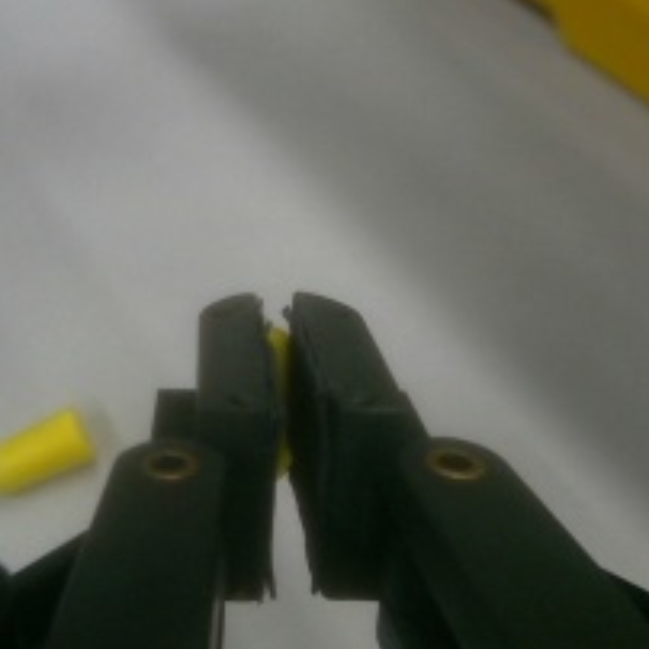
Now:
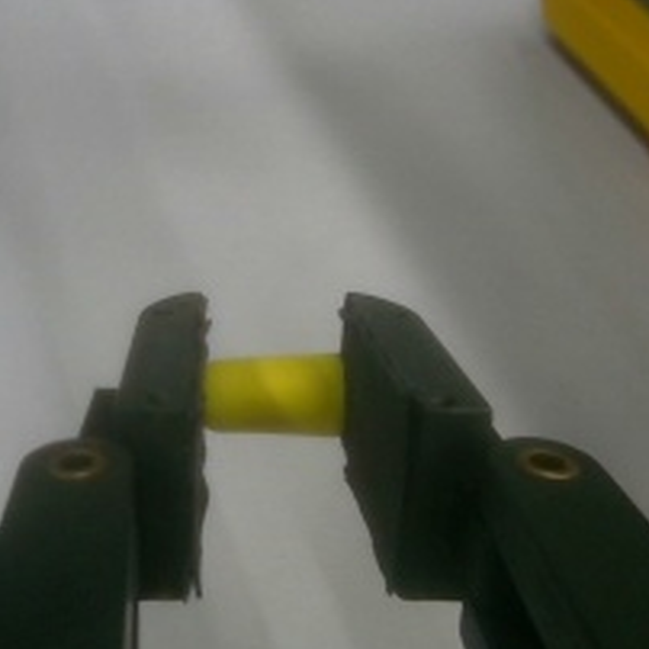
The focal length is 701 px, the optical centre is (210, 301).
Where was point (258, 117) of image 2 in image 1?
[144, 89]
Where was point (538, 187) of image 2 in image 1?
[442, 88]
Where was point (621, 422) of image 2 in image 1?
[570, 305]
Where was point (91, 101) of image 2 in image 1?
out of view
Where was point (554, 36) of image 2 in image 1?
out of view
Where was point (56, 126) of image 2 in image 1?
out of view
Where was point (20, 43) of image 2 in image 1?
out of view
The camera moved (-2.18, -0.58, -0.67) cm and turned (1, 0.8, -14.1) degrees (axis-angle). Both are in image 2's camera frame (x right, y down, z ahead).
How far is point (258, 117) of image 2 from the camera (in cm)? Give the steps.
In image 1: (144, 89)
Lens distortion: small
Corrected for the turn = (144, 89) rotated by (-1, -0.8, 14.1) degrees = (187, 91)
Shift in x = 187 − 258 = -71 px
Pixels from centre = 187 − 210 = -23 px
Depth = (focal length × move right − pixels from centre × move ahead) / shift = (701 × (-2.18) − (-23) × (-0.67)) / (-71) = (-1528.18 − 15.41) / (-71) = -1543.59 / (-71) = 21.7 cm
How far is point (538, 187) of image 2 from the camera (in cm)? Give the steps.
In image 1: (442, 88)
Lens distortion: small
Corrected for the turn = (442, 88) rotated by (-1, -0.8, 14.1) degrees = (473, 163)
Shift in x = 473 − 538 = -65 px
Pixels from centre = 473 − 210 = 263 px
Depth = (focal length × move right − pixels from centre × move ahead) / shift = (701 × (-2.18) − 263 × (-0.67)) / (-65) = (-1528.18 − (-176.21)) / (-65) = -1351.97 / (-65) = 20.8 cm
